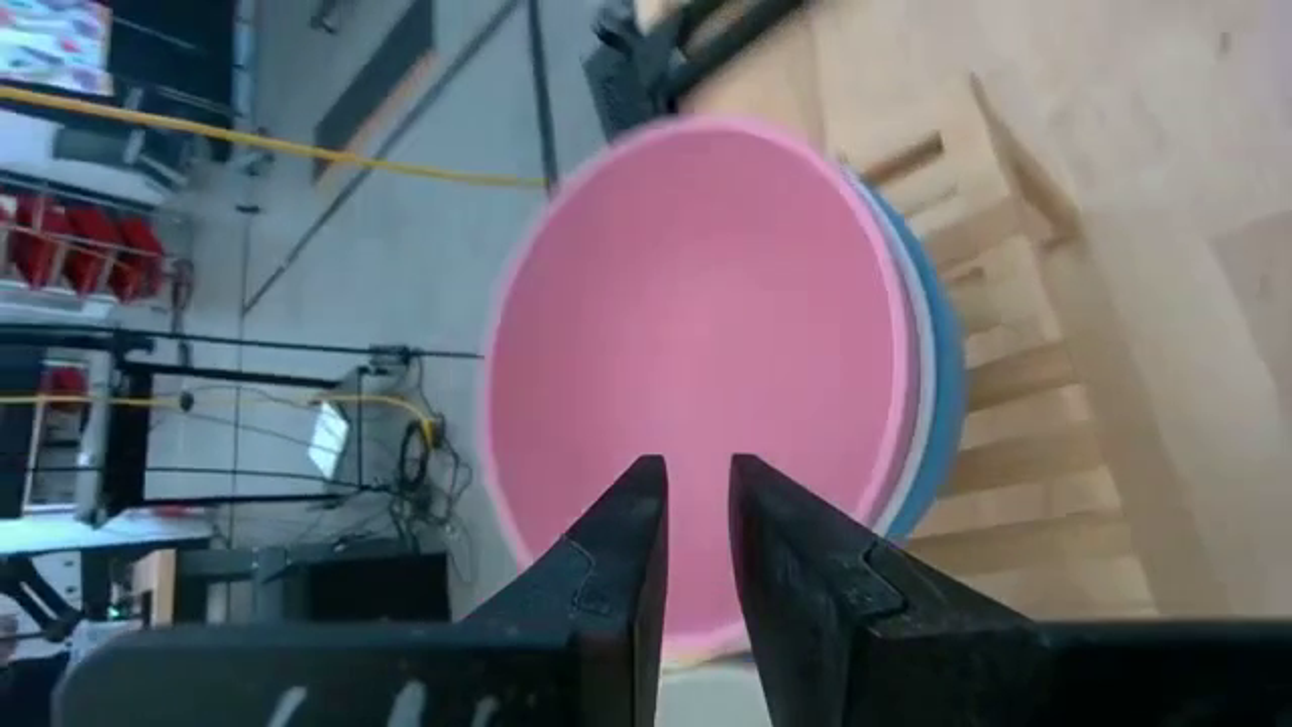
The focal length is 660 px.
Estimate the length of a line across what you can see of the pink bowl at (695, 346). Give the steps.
Real size ~ 15.1 cm
Edge pixels: (519, 258), (917, 522)
Size in pixels = sqrt((917 - 519)**2 + (522 - 258)**2) = 478 px
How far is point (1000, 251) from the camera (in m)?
0.222
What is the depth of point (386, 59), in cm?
331.4
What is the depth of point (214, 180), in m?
5.158
